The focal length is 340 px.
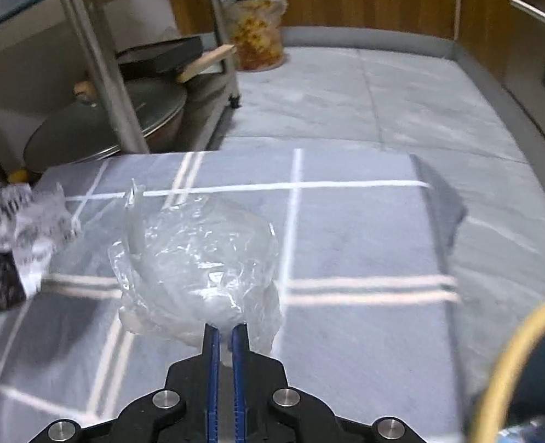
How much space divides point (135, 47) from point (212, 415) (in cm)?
101.3

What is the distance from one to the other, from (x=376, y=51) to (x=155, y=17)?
0.906 metres

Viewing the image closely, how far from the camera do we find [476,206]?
624mm

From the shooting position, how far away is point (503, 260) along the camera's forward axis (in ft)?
1.729

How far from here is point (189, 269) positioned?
132 mm

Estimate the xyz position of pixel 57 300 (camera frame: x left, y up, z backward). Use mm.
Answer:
(200, -72, -263)

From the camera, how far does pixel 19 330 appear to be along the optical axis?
9.39 inches

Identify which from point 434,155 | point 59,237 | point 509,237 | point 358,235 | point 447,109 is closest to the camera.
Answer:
point 59,237

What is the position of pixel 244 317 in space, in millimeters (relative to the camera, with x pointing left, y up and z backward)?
(10, -35, -119)

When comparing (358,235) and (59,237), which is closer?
(59,237)

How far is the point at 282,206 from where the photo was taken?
1.066 ft

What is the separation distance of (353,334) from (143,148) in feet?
1.152

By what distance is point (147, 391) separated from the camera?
0.674 feet

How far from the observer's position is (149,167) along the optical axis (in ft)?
1.276

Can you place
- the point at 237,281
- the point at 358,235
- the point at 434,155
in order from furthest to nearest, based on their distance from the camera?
the point at 434,155 > the point at 358,235 > the point at 237,281

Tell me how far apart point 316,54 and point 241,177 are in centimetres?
110.0

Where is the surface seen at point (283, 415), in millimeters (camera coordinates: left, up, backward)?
(-4, -45, -70)

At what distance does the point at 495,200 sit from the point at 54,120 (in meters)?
0.948

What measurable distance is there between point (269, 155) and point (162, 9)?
121.4 cm

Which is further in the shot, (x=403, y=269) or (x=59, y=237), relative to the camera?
(x=403, y=269)

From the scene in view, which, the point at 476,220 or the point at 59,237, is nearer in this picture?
the point at 59,237

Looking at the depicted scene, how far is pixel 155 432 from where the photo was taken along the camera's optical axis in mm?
62

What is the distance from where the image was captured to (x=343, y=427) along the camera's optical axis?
0.234ft
